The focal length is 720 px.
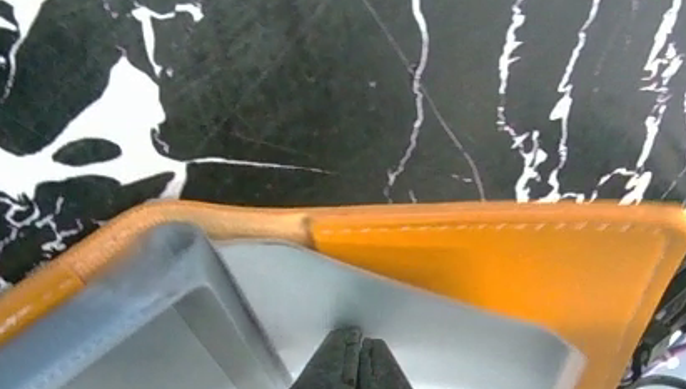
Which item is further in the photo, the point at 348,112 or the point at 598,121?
the point at 598,121

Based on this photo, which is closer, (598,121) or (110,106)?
(110,106)

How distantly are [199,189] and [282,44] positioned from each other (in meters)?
0.029

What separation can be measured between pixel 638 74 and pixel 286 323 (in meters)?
0.131

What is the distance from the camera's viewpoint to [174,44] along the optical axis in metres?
0.107

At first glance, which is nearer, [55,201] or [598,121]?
[55,201]

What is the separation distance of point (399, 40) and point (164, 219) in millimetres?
54

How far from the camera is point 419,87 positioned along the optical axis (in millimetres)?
148

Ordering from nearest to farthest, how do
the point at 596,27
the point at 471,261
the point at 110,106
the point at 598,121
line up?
the point at 110,106, the point at 471,261, the point at 596,27, the point at 598,121

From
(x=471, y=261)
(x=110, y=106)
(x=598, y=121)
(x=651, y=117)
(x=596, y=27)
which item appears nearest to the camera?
(x=110, y=106)

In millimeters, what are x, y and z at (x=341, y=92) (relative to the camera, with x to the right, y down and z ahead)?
(0, -18, 135)

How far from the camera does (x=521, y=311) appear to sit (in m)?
0.140

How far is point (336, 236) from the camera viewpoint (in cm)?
12.3

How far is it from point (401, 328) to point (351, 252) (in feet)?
0.075

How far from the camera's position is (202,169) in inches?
4.89

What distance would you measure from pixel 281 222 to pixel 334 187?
1.12 inches

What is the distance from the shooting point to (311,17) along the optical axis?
12.0cm

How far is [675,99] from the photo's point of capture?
9.25 inches

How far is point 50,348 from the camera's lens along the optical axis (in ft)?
0.367

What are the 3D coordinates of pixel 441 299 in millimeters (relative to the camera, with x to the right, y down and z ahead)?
(19, 20, 135)

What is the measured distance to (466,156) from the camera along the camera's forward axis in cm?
17.5

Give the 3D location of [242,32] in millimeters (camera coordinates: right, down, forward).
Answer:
(-15, -24, 113)

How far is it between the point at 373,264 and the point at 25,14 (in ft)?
0.220
